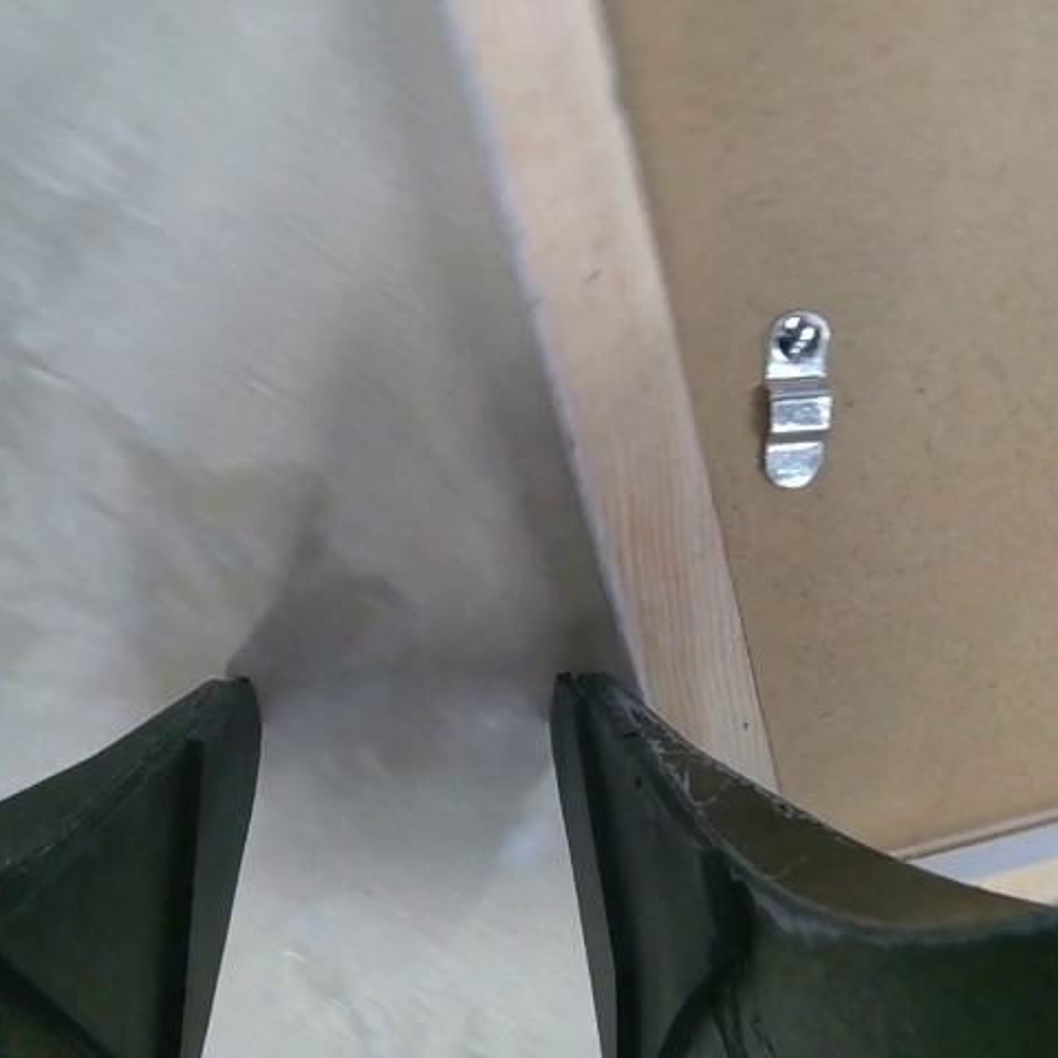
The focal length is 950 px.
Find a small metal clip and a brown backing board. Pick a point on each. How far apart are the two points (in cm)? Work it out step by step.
Small metal clip: at (801, 402), depth ≈ 13.5 cm
Brown backing board: at (1054, 186), depth ≈ 12.5 cm
Difference in the image plane ≈ 4.1 cm
Depth difference = 13.5 − 12.5 = 1.0 cm
Distance = √(difference in the image plane² + depth difference²) = √(4.1² + 1.0²) = 4.2 cm
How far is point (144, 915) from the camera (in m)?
0.095
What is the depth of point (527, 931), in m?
0.172
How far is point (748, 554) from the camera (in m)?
0.143
